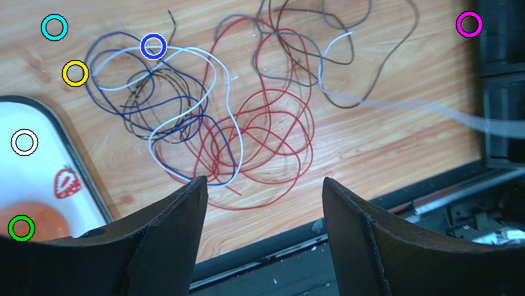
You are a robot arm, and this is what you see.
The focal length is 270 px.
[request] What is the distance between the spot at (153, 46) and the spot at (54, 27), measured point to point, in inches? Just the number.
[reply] 4.0
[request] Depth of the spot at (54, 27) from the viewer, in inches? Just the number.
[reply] 11.0
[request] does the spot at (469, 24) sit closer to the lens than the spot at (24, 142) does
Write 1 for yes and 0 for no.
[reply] 0
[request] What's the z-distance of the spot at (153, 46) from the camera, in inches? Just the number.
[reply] 11.6
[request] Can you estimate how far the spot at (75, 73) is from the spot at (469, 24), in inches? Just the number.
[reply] 18.9
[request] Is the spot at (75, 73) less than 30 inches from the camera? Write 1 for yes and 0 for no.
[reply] 1
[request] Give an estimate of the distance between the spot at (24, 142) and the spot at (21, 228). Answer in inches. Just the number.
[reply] 3.7
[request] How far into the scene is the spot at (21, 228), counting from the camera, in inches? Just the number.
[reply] 10.4
